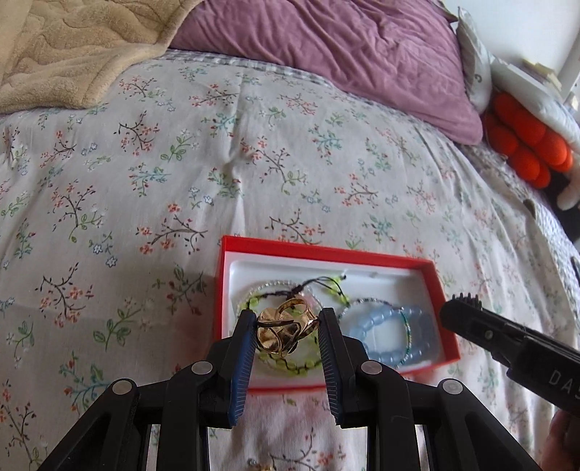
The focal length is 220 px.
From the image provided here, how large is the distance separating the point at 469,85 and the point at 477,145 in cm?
18.1

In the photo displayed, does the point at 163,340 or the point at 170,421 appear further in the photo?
the point at 163,340

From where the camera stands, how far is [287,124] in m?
0.304

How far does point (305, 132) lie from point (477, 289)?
1.002 feet

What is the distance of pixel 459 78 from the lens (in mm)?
525

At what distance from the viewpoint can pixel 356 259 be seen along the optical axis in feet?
0.646

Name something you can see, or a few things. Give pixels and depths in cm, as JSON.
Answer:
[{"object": "floral bedspread", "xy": [253, 163], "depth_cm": 27.4}, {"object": "red box", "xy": [327, 254], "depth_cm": 18.7}]

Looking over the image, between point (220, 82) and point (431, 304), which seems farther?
point (220, 82)

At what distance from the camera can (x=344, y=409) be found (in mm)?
63

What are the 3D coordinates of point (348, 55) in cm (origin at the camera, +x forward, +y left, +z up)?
(44.9, -12.1, 39.5)

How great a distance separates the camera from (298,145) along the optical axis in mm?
304

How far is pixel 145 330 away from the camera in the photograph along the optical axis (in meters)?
0.157

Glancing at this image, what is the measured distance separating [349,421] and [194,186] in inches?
9.30

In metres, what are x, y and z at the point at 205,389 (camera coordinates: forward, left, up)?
(0.069, 0.026, -0.044)

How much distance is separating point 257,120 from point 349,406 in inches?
12.02

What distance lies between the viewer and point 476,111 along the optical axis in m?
0.576

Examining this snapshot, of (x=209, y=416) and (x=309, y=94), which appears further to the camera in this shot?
(x=309, y=94)

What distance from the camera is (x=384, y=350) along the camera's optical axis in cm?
17.1
